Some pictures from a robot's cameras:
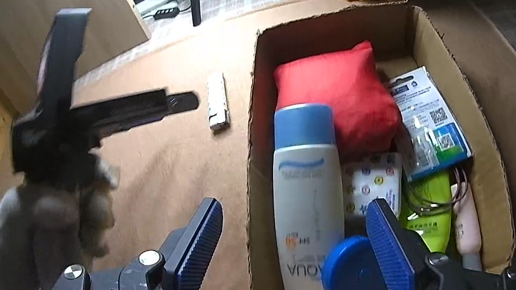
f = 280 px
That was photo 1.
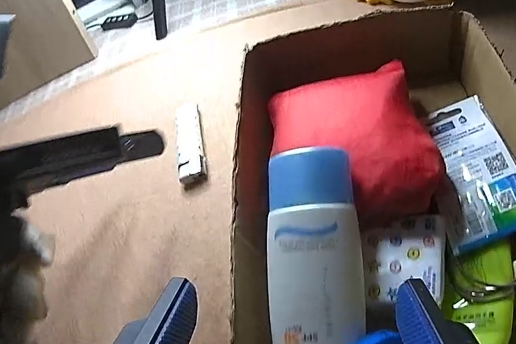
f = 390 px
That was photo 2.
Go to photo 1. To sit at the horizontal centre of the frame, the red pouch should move left.
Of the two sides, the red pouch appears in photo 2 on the right.
